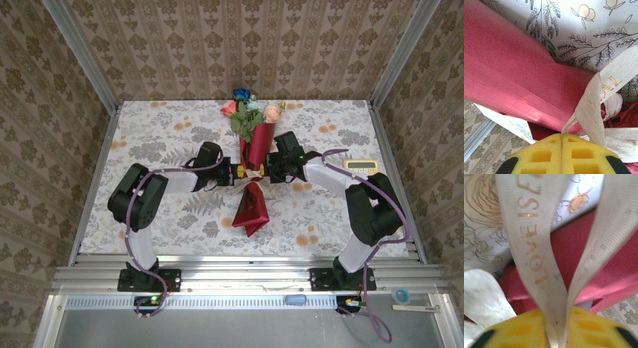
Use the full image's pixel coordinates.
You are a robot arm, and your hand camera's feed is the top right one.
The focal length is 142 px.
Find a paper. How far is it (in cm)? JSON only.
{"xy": [497, 69], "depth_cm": 9.6}
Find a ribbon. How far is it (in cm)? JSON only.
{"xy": [613, 77], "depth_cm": 9.8}
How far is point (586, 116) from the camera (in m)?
0.091
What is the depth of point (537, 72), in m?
0.104
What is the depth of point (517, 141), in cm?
73.8
